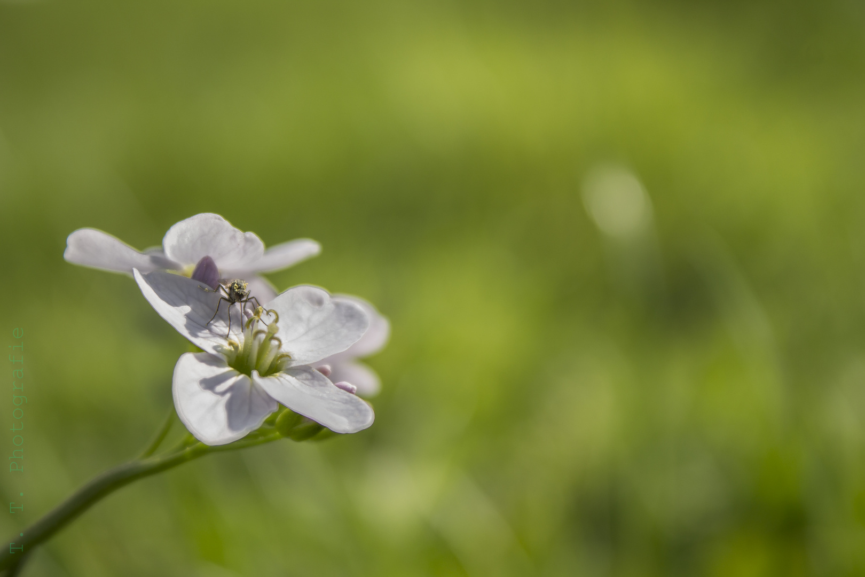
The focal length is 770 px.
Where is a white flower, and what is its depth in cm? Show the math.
Location: (193, 251)
Edge pixels: (67, 247), (316, 254)
Span in the image = √((316 − 67)² + (254 − 247)²) = 249 px
True span ≈ 1.6 cm
Distance = focal length × true span / span in the image = 770 × 1.6 / 249 = 4.9 cm
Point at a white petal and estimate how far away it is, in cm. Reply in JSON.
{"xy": [317, 399], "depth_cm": 4.5}
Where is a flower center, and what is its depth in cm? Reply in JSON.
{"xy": [258, 346], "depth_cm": 5.0}
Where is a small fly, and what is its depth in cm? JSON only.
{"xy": [231, 296], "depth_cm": 5.1}
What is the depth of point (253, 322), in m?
0.050
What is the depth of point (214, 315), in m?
0.050
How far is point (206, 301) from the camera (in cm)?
5.0
